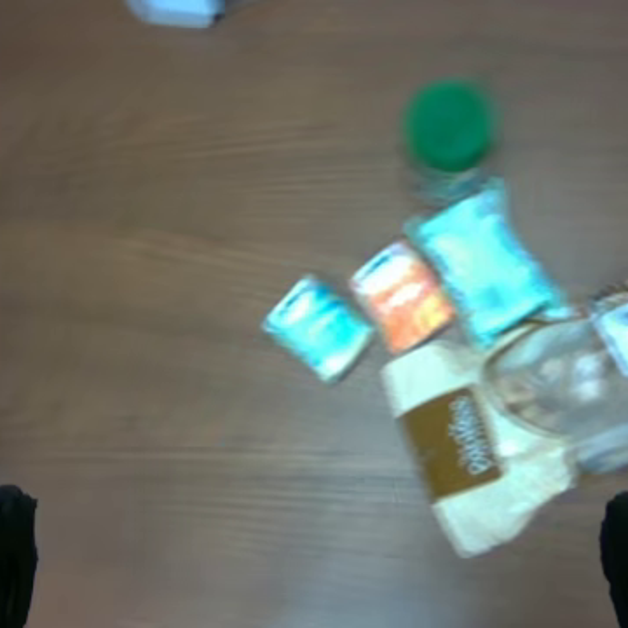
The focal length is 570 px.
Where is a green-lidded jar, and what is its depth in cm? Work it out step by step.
Position in the image: (450, 119)
Edges: (450, 81), (450, 203)
Apparent size = 203 − 81 = 122 px
Real size ≈ 9.2 cm
Distance = focal length × real size ÷ apparent size = 570 × 9.2 ÷ 122 = 43.0 cm
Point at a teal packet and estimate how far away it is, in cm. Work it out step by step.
Position in the image: (314, 325)
Edges: (285, 298), (354, 361)
Apparent size = √((354 − 285)² + (361 − 298)²) = 93 px
Real size ≈ 7.5 cm
Distance = focal length × real size ÷ apparent size = 570 × 7.5 ÷ 93 = 46.0 cm
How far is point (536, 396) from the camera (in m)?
0.402
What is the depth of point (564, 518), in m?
0.410
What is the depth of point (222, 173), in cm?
52.3
